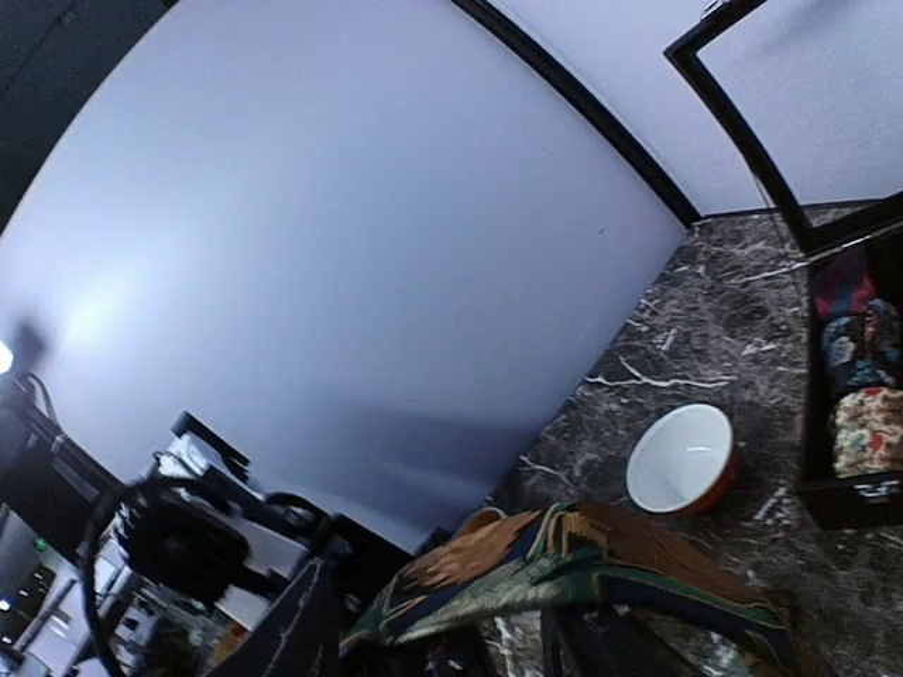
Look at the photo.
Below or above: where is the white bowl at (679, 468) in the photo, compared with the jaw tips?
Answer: Above.
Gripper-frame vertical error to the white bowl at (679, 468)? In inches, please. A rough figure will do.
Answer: Down: 9 in.
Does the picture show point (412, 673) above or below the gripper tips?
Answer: Below.
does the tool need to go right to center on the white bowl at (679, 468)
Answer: Yes.
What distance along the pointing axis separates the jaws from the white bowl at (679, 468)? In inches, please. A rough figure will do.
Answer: 11 in.
